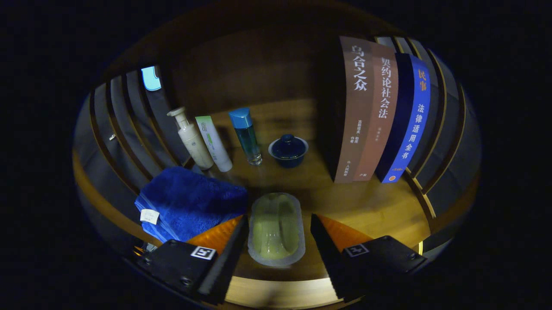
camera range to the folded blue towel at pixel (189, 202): 16.9 cm
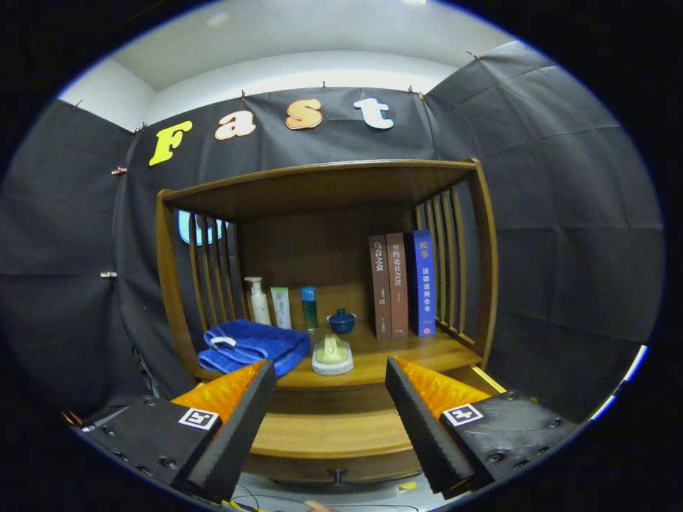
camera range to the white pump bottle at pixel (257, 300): 57.5 cm
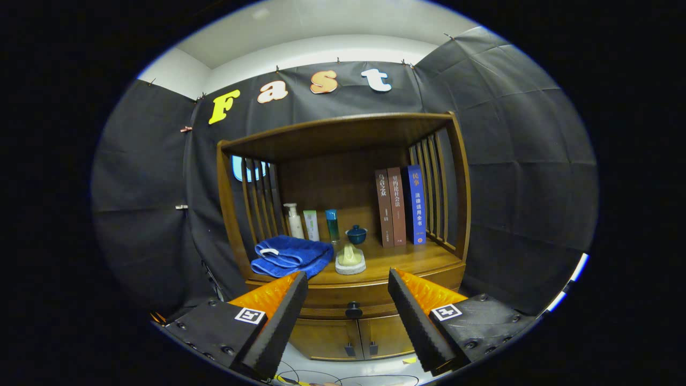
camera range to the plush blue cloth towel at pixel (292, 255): 39.0 cm
